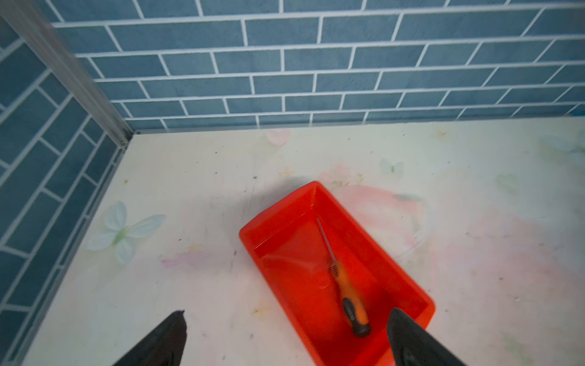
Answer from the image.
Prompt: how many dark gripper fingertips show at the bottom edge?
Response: Two fingertips

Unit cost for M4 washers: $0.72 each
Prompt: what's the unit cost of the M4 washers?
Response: The M4 washers cost $0.72 each.

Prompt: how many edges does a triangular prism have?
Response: Nine edges

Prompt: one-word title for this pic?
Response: Workspace

Prompt: Of the screwdriver at pixel (340, 278) and pixel (256, 56), which sits deeper in the scene?
Response: pixel (256, 56)

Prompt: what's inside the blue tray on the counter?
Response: The tray is red, not blue, and it holds a screwdriver.

